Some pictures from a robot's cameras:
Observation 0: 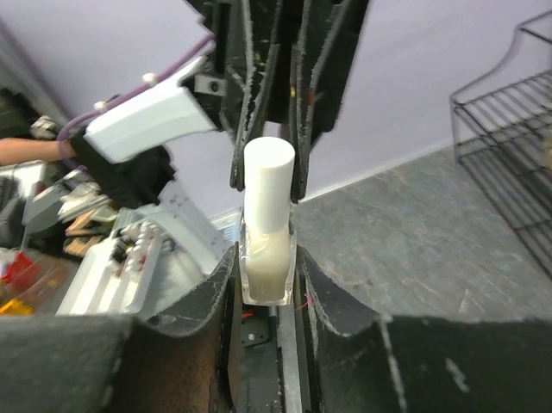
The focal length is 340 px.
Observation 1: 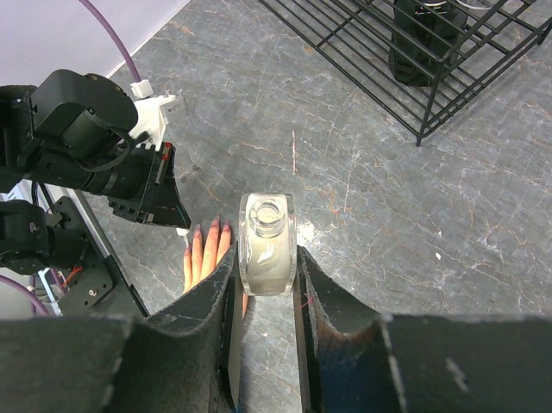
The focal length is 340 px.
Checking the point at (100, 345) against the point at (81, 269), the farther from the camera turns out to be the point at (81, 269).
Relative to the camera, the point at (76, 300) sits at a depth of 0.52 metres.
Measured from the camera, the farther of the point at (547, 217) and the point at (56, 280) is the point at (56, 280).
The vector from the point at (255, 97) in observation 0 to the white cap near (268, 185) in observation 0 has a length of 0.06 metres.
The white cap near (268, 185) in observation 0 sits 0.11 metres from the camera.
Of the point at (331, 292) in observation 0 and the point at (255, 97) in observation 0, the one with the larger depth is the point at (255, 97) in observation 0.
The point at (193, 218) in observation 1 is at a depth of 0.51 metres.
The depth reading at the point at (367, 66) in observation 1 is 0.48 metres.
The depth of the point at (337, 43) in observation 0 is 0.16 metres.
